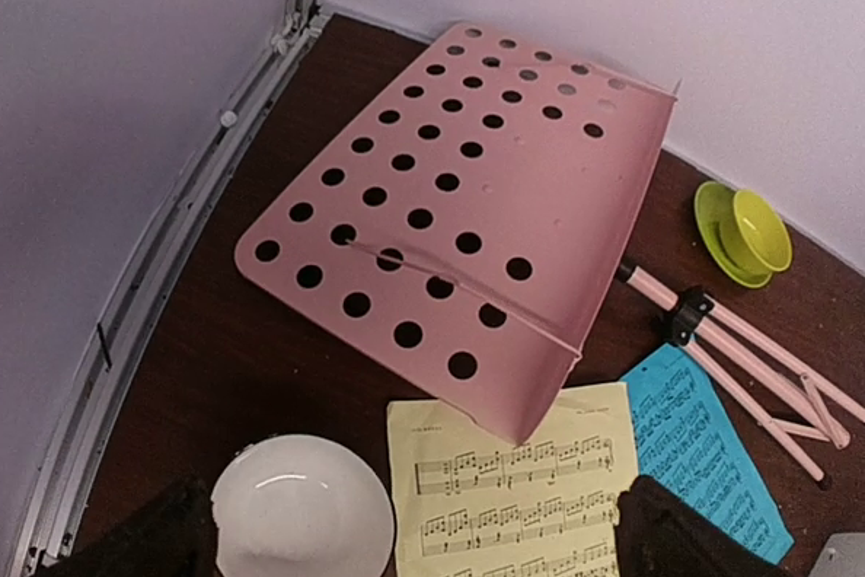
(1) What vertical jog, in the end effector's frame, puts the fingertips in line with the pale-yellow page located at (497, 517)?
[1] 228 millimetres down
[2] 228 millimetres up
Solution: 1
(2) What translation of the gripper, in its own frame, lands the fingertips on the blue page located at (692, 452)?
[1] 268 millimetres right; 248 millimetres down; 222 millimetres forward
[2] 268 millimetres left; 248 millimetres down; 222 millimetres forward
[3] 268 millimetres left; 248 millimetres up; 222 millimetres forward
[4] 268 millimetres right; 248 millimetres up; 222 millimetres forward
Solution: 1
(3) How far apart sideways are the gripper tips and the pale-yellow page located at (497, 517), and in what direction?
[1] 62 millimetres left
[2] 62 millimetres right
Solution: 2
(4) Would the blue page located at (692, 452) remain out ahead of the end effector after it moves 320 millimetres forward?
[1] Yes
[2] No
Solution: 2
